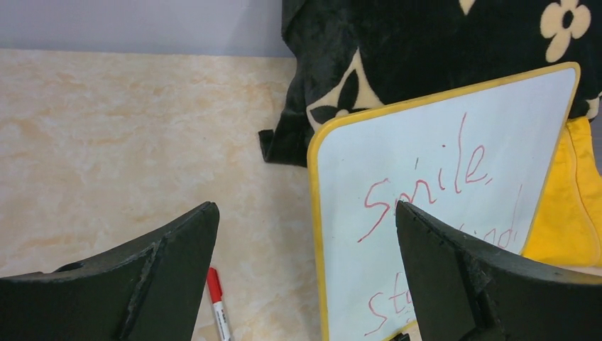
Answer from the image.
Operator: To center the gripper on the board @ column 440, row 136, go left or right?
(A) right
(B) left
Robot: (A) right
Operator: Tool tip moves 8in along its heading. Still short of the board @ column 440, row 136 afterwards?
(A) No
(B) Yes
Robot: (A) No
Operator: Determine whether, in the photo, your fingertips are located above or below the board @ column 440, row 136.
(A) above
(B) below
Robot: (B) below
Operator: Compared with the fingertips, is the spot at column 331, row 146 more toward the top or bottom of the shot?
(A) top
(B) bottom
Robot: (A) top
